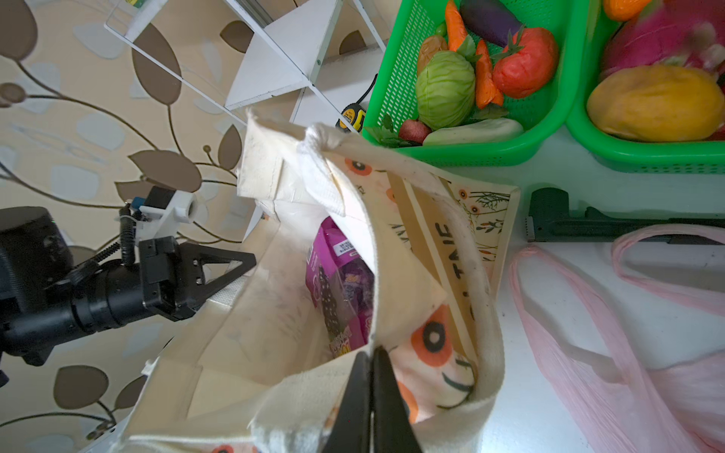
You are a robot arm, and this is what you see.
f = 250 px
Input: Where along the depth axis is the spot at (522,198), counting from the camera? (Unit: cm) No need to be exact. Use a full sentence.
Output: From the lens, the spot at (522,198) is about 33 centimetres away.
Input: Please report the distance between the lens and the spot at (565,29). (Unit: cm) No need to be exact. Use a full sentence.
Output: In camera coordinates, the spot at (565,29) has a depth of 28 centimetres.
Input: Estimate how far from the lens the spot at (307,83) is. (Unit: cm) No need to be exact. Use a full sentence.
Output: In camera coordinates, the spot at (307,83) has a depth of 41 centimetres.
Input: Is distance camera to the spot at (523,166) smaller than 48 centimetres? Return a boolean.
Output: True
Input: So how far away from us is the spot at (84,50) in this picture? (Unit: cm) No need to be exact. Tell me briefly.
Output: The spot at (84,50) sits 45 centimetres from the camera.
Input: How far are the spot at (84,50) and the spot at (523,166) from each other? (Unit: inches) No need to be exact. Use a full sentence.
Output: The distance from the spot at (84,50) to the spot at (523,166) is 30 inches.
